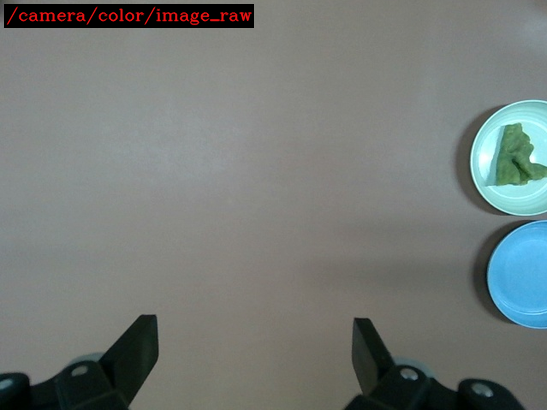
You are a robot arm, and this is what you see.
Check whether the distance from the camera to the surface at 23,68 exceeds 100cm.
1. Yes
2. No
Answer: 2
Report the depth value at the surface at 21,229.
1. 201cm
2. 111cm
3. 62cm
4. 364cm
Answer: 3
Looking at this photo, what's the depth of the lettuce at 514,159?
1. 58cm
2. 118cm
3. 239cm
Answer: 1
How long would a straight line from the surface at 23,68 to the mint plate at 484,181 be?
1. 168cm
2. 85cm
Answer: 2
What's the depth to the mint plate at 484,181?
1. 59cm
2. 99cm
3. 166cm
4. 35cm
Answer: 1
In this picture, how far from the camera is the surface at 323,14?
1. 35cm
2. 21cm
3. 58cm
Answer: 3
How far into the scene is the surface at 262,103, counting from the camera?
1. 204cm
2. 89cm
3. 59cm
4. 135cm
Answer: 3
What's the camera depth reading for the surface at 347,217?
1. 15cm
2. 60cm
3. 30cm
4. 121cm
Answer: 2
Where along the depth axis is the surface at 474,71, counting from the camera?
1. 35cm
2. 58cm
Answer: 2
